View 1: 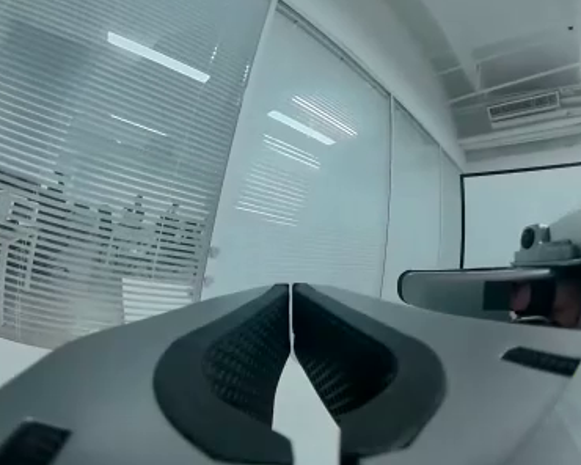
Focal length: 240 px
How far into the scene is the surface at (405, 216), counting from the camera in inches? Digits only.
67.2
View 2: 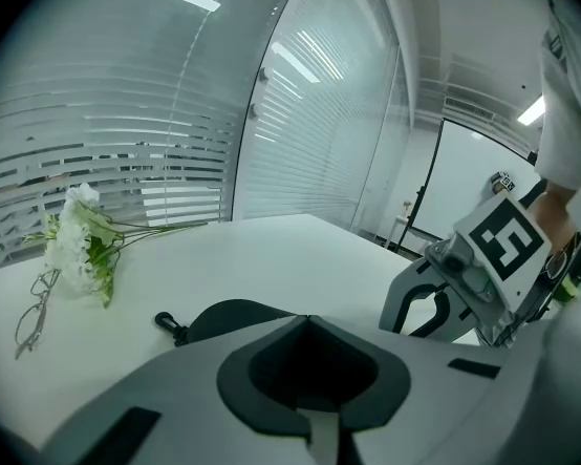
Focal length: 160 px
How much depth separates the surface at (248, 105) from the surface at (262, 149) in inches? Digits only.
3.4
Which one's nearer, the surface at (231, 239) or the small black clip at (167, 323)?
small black clip at (167, 323)
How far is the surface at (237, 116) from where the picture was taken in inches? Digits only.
13.1
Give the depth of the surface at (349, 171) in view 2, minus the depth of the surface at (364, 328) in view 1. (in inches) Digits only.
32.0
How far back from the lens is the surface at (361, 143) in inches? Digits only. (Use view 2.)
34.8
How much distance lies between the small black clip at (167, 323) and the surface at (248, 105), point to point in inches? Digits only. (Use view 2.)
17.7
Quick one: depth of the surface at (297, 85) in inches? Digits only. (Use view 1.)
38.3
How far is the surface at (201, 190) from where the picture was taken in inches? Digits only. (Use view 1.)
29.7
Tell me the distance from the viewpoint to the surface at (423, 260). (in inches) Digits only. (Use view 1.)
77.5
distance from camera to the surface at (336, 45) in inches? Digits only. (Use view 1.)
44.3
